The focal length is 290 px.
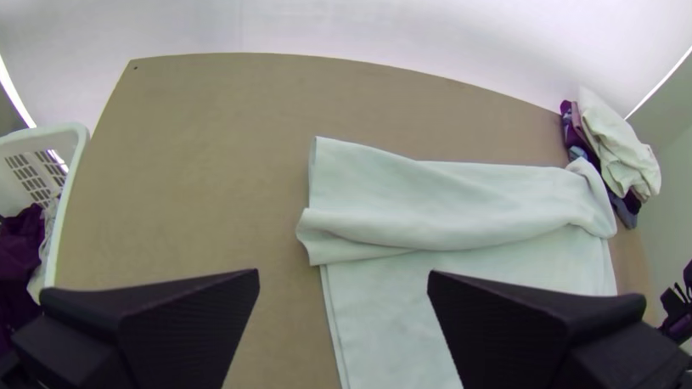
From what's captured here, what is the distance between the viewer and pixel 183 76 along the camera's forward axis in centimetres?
36.9

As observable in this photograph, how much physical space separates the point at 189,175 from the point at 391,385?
12.45 inches

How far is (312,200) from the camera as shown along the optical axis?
0.315 meters

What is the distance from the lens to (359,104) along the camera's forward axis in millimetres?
412

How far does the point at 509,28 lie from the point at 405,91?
0.276 meters

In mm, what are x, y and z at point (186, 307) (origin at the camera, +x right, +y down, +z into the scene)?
(-39, 27, 59)

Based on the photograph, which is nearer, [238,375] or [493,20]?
[238,375]

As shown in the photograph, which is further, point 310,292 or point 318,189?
point 318,189

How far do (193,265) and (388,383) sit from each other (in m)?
0.230

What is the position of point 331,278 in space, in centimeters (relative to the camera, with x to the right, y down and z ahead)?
(-1.4, 8.4, 28.5)

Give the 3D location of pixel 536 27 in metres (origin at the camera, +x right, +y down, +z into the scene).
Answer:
(0.389, -0.345, 0.433)

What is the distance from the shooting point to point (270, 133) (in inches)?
13.90

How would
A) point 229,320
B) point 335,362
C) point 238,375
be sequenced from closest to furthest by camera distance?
point 229,320
point 238,375
point 335,362

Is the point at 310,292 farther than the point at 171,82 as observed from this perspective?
No

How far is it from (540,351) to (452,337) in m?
0.042

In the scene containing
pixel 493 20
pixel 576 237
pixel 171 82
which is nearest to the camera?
pixel 171 82

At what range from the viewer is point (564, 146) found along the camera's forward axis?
1.727 ft

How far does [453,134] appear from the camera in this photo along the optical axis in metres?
0.432

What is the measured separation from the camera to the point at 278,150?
1.128ft

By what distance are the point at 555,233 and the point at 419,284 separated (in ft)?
0.910

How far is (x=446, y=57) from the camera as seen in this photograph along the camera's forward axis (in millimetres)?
509

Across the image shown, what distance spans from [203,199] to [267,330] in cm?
15.6

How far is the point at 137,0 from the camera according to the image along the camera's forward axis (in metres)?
0.296
